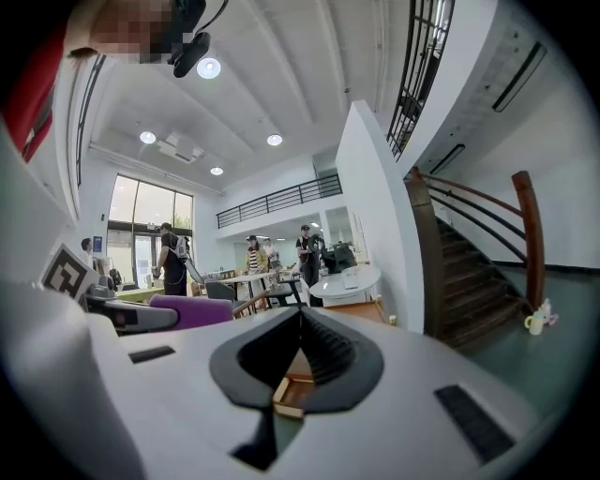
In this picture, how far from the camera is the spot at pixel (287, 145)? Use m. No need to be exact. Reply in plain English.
In camera coordinates, the spot at pixel (287, 145) has a depth of 4.6 meters.
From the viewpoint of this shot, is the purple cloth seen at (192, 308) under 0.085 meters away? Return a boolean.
False
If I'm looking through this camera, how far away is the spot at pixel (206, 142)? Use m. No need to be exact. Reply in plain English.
The distance from the camera to the spot at pixel (206, 142) is 3.6 meters.
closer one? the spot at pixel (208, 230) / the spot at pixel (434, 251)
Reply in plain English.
Checking the spot at pixel (208, 230) against the spot at pixel (434, 251), the one with less depth is the spot at pixel (434, 251).
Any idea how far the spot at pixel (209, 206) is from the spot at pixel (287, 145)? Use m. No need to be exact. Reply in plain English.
The segment joining the spot at pixel (209, 206) and the spot at pixel (287, 145) has a length of 3.9 meters.
